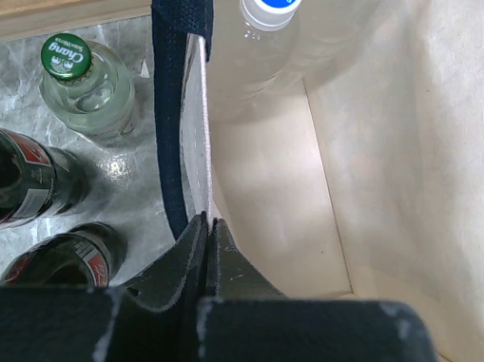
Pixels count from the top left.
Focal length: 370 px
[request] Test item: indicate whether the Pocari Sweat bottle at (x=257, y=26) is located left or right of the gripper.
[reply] right
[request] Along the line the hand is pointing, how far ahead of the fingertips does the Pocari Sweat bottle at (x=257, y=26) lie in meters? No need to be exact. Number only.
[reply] 0.11
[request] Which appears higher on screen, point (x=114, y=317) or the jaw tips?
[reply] the jaw tips
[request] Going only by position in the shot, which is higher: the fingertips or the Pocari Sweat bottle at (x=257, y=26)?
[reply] the Pocari Sweat bottle at (x=257, y=26)
